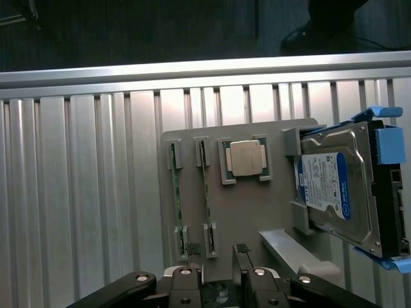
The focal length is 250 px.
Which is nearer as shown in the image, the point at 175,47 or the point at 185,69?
the point at 185,69

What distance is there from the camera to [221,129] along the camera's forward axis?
1.084 feet

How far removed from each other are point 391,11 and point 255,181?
1.49 m

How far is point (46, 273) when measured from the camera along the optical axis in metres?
0.33

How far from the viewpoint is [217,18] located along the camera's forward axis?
1.21m

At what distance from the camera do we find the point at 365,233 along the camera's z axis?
7.64 inches

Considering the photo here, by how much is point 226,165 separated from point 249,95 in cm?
10.3

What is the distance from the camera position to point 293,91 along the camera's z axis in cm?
34.2

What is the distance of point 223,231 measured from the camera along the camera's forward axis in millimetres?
324

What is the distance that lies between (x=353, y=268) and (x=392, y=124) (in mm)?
204

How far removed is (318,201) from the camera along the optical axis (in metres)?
0.27

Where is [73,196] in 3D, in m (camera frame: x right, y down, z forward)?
(-0.172, 0.053, 0.329)

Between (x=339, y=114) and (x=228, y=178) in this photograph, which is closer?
(x=228, y=178)

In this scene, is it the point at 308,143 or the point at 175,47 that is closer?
the point at 308,143

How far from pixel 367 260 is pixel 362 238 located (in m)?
0.18

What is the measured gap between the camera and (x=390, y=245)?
0.592 feet

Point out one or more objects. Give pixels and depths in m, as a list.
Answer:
- tray (250, 211): 0.326 m
- blue-labelled hard drive (334, 189): 0.233 m
- stick (205, 192): 0.320 m
- square silver processor (246, 157): 0.315 m

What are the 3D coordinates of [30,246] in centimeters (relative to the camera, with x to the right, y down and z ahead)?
(-22.8, 11.6, 32.6)
